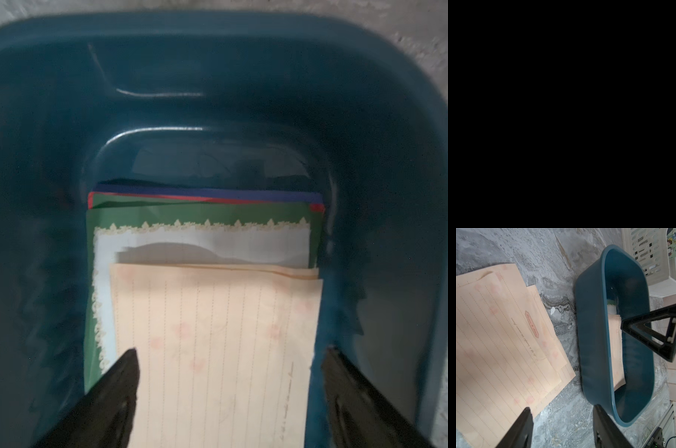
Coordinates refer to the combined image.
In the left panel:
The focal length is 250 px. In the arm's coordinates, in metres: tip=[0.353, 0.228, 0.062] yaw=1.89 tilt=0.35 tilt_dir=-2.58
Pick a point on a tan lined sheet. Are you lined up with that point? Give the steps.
Tan lined sheet: at (219, 340)
Where the gripper would land: (240, 323)
Gap right in the picture ≈ -0.010 m
Gap up in the picture ≈ -0.009 m
Picture right, in the arm's axes = (cos(yaw), sin(yaw)) = (cos(1.89), sin(1.89)) = (-0.314, 0.949)
Picture up, in the arm's axes = (-sin(yaw), cos(yaw)) = (-0.949, -0.314)
Move = gap right × picture right + gap up × picture up = -0.010 × (-0.314, 0.949) + (-0.009) × (-0.949, -0.314) = (0.012, -0.007) m
New position = tip + move = (0.353, 0.228) + (0.012, -0.007) = (0.365, 0.221) m
Length of the move = √(0.012² + (-0.007)²) = 0.014 m
Lined up (within 0.02 m)? 0.014 < 0.02, so yes
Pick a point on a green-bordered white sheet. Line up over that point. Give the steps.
Green-bordered white sheet: at (200, 238)
Where the gripper would land: (240, 323)
Gap right in the picture ≈ -0.020 m
Gap up in the picture ≈ 0.039 m
Picture right, in the arm's axes = (cos(yaw), sin(yaw)) = (cos(1.89), sin(1.89)) = (-0.314, 0.949)
Picture up, in the arm's axes = (-sin(yaw), cos(yaw)) = (-0.949, -0.314)
Move = gap right × picture right + gap up × picture up = -0.020 × (-0.314, 0.949) + 0.039 × (-0.949, -0.314) = (-0.031, -0.031) m
New position = tip + move = (0.353, 0.228) + (-0.031, -0.031) = (0.322, 0.197) m
Length of the move = √((-0.031)² + (-0.031)²) = 0.044 m
Lined up before moving (within 0.02 m)? 0.044 ≥ 0.02, so no
